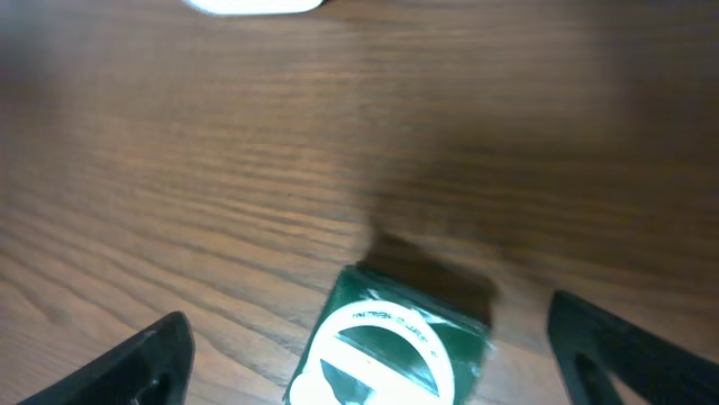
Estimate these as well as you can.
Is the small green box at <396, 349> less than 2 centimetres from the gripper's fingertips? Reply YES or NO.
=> NO
